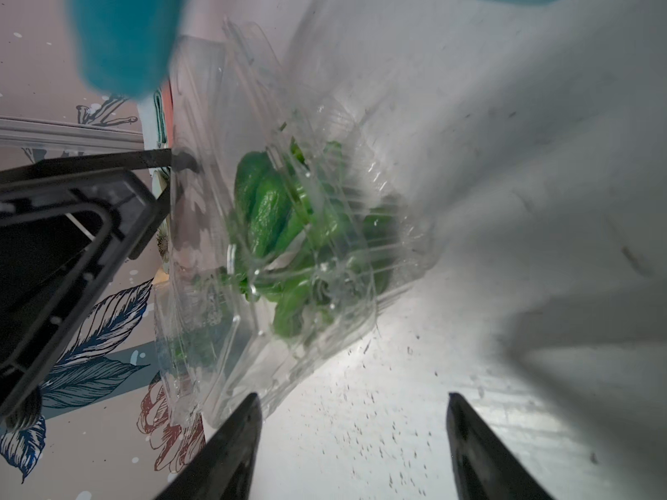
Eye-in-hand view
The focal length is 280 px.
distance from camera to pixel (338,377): 18.8 centimetres
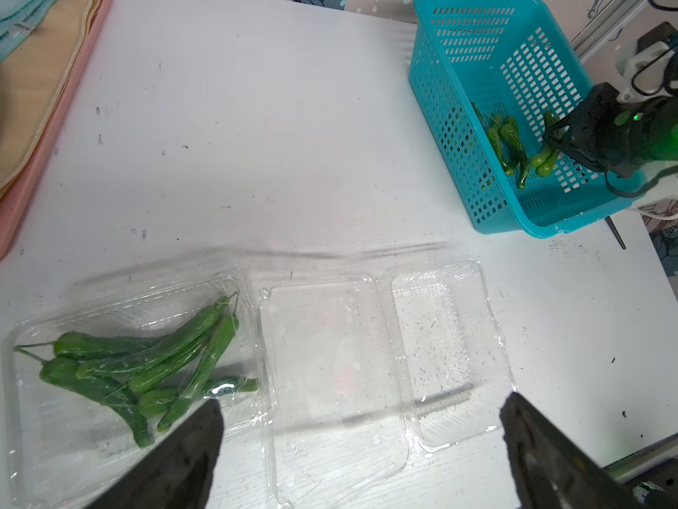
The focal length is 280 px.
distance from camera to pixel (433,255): 38.7 centimetres
